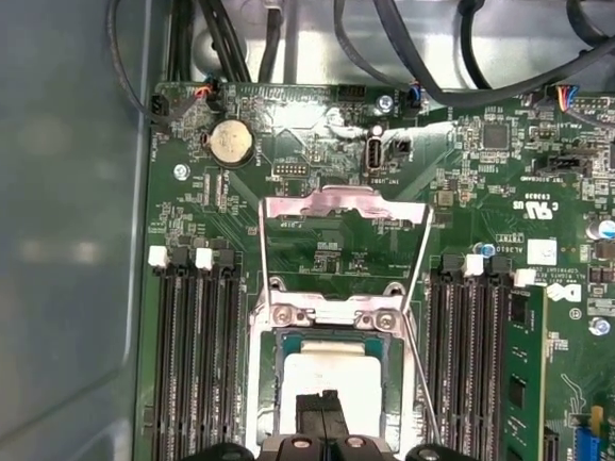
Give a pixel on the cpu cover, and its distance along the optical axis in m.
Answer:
(346, 200), 0.145 m

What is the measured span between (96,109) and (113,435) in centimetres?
13.8

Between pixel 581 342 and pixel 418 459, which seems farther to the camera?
pixel 581 342

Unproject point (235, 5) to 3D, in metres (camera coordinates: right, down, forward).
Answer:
(-0.038, -0.119, 0.223)

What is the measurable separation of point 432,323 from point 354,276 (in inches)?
1.60

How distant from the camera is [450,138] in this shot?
0.199 m

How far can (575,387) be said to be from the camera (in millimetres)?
192

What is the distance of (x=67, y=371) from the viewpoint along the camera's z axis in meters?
0.141

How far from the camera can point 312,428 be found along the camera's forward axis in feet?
0.415

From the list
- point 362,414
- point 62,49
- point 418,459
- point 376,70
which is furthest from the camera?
point 376,70

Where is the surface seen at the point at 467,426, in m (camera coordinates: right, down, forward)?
(0.072, 0.088, 0.189)

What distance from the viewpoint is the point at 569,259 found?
195 millimetres

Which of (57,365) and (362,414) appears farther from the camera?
(362,414)

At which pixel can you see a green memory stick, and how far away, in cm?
(521, 373), 17.3 cm

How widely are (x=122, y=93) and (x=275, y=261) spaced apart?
0.098 metres

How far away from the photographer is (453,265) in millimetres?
181

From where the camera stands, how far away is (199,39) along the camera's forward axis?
21.9 centimetres

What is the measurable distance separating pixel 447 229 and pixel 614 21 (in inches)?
5.46

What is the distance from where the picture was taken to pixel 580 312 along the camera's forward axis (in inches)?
7.63
